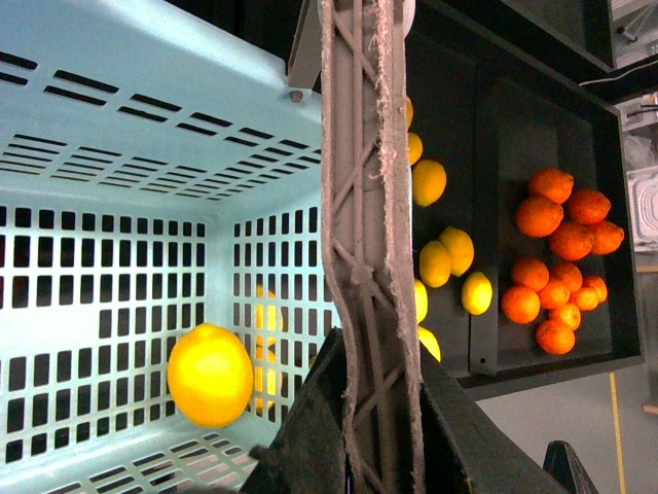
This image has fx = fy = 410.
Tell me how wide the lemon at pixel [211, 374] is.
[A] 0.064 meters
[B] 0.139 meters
[A]
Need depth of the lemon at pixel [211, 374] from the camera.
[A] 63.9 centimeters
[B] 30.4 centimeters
[B]
